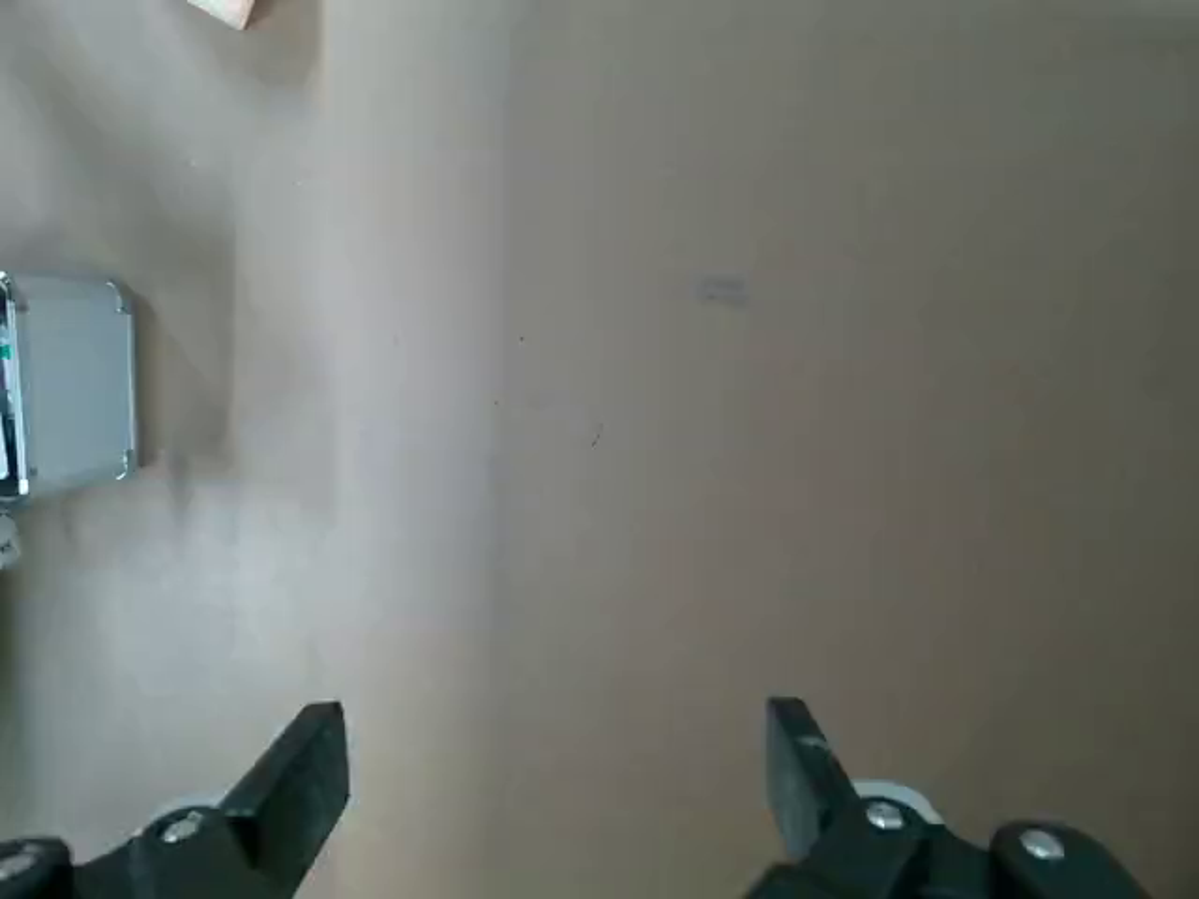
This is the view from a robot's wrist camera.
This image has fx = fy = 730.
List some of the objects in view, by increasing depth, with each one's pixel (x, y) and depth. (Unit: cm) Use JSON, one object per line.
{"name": "white object", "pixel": [10, 545], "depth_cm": 49.7}
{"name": "white object", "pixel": [70, 347], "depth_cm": 53.1}

